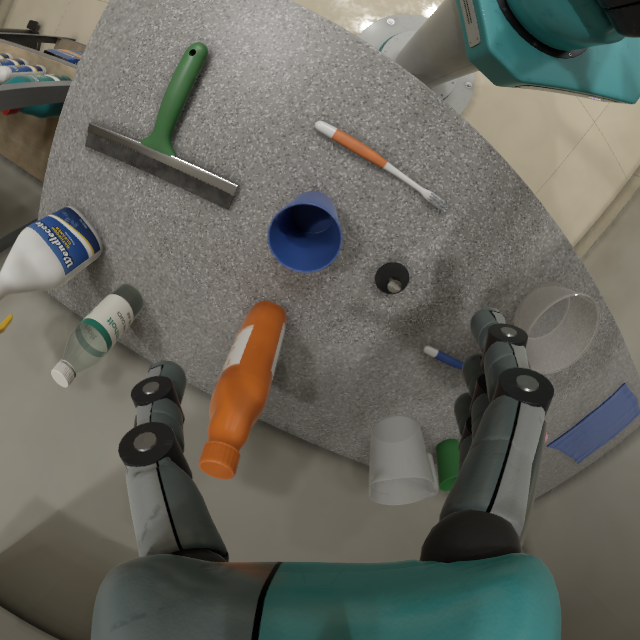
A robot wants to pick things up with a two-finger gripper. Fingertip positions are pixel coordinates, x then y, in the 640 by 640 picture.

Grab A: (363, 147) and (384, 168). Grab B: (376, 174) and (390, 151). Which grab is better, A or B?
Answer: B

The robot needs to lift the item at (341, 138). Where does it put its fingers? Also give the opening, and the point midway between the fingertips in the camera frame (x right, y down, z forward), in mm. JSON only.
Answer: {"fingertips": [[363, 174], [385, 141]], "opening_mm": 50, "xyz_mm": [64, -190, 343]}

